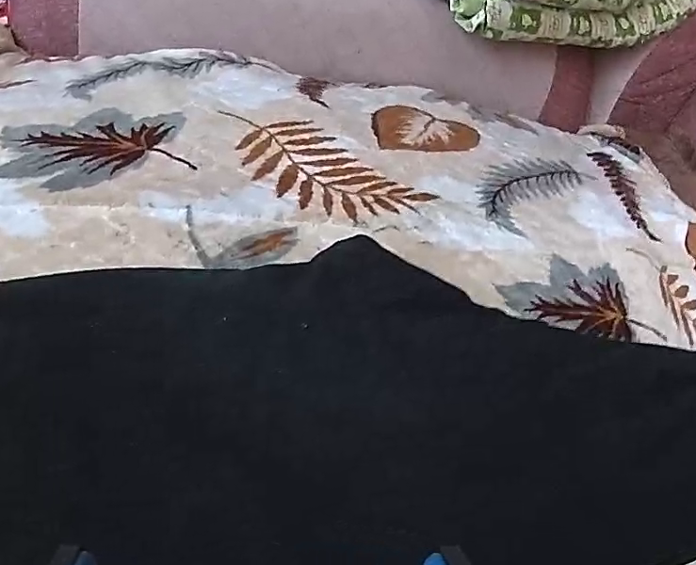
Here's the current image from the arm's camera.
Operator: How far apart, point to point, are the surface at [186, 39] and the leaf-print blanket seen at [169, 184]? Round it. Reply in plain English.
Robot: Just about 33 cm.
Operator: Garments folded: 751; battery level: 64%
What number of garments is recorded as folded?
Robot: The number of garments recorded as folded is 751.
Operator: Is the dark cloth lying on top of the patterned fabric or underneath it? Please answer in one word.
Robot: Top
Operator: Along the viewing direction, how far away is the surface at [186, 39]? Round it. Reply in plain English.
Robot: 62 cm.
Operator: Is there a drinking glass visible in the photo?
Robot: No, there is no drinking glass visible in the photo.
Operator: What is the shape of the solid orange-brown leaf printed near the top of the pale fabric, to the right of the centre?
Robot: The leaf is roughly heart-shaped.
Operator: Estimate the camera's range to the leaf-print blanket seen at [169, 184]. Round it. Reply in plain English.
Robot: It's 38 cm away.
